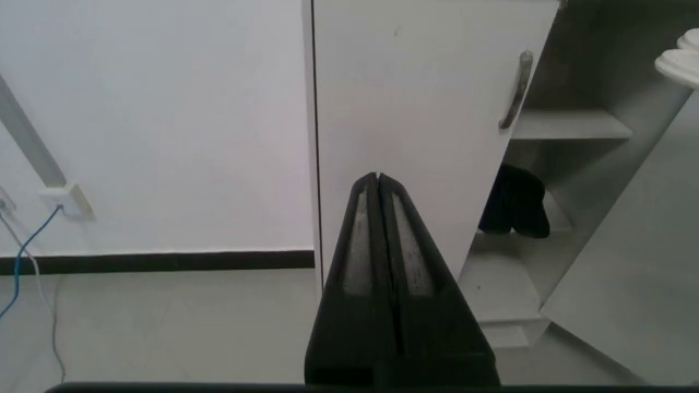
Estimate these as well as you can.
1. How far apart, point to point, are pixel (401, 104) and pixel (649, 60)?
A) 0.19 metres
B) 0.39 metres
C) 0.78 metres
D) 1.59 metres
B)
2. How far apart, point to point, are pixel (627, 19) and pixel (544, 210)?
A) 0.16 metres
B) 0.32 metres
B)
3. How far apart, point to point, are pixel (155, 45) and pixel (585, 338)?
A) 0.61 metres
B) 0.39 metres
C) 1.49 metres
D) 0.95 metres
D)
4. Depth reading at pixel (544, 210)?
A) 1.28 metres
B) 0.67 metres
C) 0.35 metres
B)
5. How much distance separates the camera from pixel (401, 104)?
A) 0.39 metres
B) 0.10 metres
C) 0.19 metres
A)
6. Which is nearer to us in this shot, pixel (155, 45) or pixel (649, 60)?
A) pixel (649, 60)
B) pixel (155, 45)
A)
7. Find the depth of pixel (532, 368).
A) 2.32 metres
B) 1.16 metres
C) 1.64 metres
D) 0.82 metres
D)
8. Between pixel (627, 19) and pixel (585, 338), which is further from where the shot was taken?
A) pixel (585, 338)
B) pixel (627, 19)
A)
